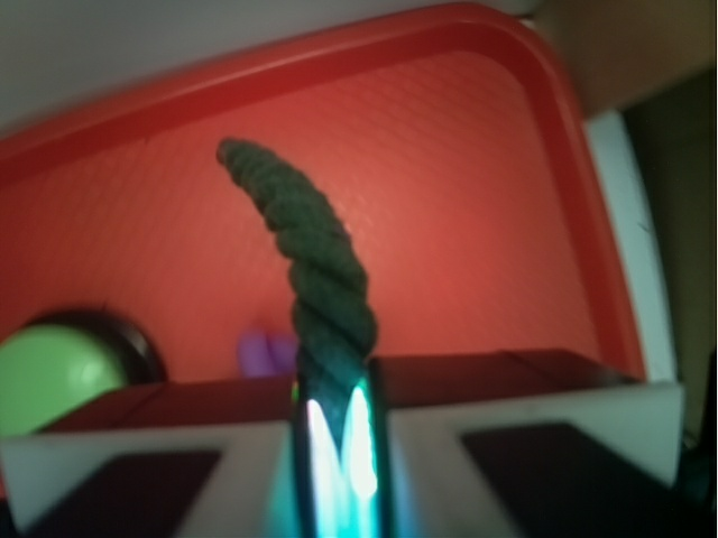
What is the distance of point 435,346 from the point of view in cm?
20.7

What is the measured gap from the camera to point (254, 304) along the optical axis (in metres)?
0.197

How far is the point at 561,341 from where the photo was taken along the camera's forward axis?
21.3 cm

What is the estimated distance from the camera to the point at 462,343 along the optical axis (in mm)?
208

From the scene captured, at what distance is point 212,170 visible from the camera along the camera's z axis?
0.635ft

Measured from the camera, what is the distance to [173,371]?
0.195 metres

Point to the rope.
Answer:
(309,259)
